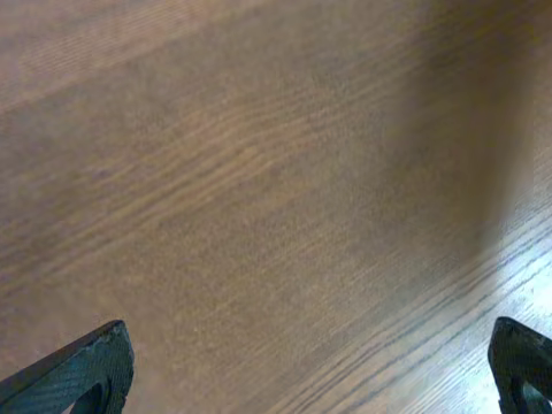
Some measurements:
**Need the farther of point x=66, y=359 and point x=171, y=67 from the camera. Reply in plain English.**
Point x=171, y=67, I'd say.

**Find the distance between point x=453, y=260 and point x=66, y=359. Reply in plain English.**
Somewhere around 24.3 cm.

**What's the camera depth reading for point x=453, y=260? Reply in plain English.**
Close to 25.3 cm.

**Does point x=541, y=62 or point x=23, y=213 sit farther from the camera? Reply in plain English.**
It's point x=541, y=62.

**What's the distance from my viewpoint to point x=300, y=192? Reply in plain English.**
Roughly 25.0 cm.

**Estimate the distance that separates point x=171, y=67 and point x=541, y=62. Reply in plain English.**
Best guess: 29.8 cm.

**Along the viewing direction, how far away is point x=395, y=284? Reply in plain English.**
The depth is 24.5 cm.

